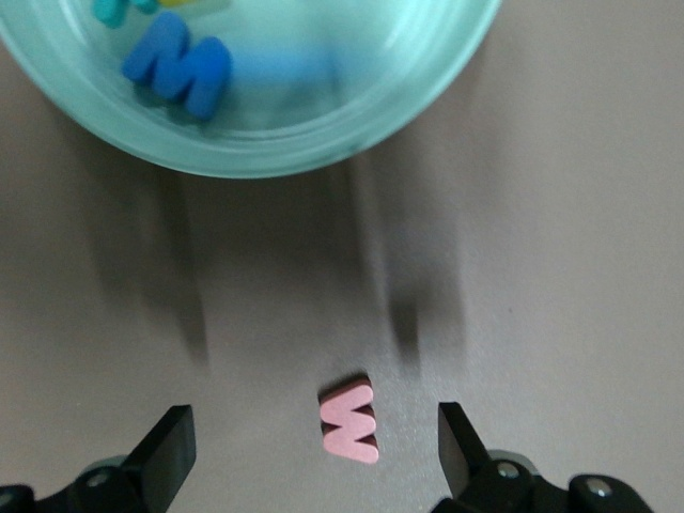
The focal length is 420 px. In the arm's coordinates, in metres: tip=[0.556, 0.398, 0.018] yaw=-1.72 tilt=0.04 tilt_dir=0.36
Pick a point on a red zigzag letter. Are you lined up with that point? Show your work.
Red zigzag letter: at (350, 440)
Going straight down, the gripper lands at: (320, 387)
Offset right in the image ~ 0.013 m
Offset up in the image ~ -0.021 m
Image right, in the arm's axes = (cos(yaw), sin(yaw)) = (cos(-1.72), sin(-1.72)) = (-0.149, -0.989)
Image up, in the arm's axes = (-sin(yaw), cos(yaw)) = (0.989, -0.149)
Move = offset right * image right + offset up * image up = 0.013 * (-0.149, -0.989) + (-0.021) * (0.989, -0.149) = (-0.023, -0.010) m
New position = tip + move = (0.556, 0.398) + (-0.023, -0.010) = (0.533, 0.388) m
Length of the move = sqrt((-0.023)**2 + (-0.010)**2) = 0.025 m
Lined up (within 0.02 m)? 0.025 >= 0.02, so no
